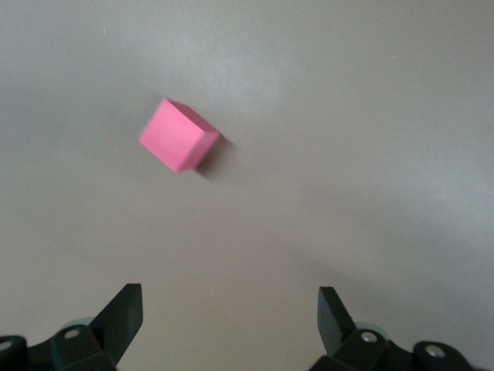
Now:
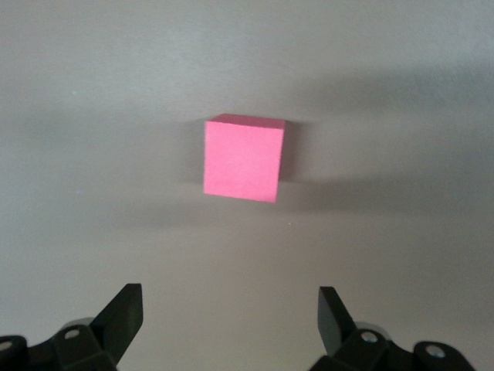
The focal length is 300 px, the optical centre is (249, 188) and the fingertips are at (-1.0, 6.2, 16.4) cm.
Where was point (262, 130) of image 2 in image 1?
[195, 126]
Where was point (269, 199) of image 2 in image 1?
[175, 169]
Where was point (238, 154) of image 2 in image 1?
[171, 130]
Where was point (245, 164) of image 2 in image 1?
[171, 138]
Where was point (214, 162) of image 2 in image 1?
[154, 125]
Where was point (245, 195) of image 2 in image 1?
[163, 159]
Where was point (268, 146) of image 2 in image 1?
[190, 136]
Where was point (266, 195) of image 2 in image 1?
[173, 166]
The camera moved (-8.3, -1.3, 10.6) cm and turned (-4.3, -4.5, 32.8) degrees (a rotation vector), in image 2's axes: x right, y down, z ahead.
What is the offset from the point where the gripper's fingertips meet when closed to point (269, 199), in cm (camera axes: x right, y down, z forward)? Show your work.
Same point in image 1: (175, 169)
Lens distortion: small
With the camera's turn undone = (175, 169) rotated by (4.3, 4.5, -32.8) degrees = (193, 184)
Shift in x = 193 - 269 = -76 px
Pixels from centre = 193 - 249 = -56 px
Depth = (focal length · move right - pixels from centre · move ahead) / shift = (300 · (-8.3) - (-56) · 10.6) / (-76) = (-2490 - (-593.6)) / (-76) = -1896.4 / (-76) = 25.0 cm
Right of the camera = (x - centre x) · depth / focal length = (269 - 249) · 25.0 / 300 = 1.7 cm
Down from the camera = (y - centre y) · depth / focal length = (199 - 188) · 25.0 / 300 = 0.9 cm
Offset = (right, down, depth) - fingertips = (1.7, 0.9, 25.0) - (-1.0, 6.2, 16.4) = (2.7, -5.3, 8.6) cm
Between the fingers? no
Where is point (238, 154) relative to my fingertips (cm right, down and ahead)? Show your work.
Same point in image 1: (171, 130)
Lens distortion: small
With the camera's turn undone = (171, 130) rotated by (4.3, 4.5, -32.8) degrees = (169, 154)
Shift in x = 169 - 238 = -69 px
Pixels from centre = 169 - 249 = -80 px
Depth = (focal length · move right - pixels from centre · move ahead) / shift = (300 · (-8.3) - (-80) · 10.6) / (-69) = (-2490 - (-848)) / (-69) = -1642 / (-69) = 23.8 cm
Right of the camera = (x - centre x) · depth / focal length = (238 - 249) · 23.8 / 300 = -0.9 cm
Down from the camera = (y - centre y) · depth / focal length = (154 - 188) · 23.8 / 300 = -2.7 cm
Offset = (right, down, depth) - fingertips = (-0.9, -2.7, 23.8) - (-1.0, 6.2, 16.4) = (0.1, -8.9, 7.4) cm
Between the fingers? no
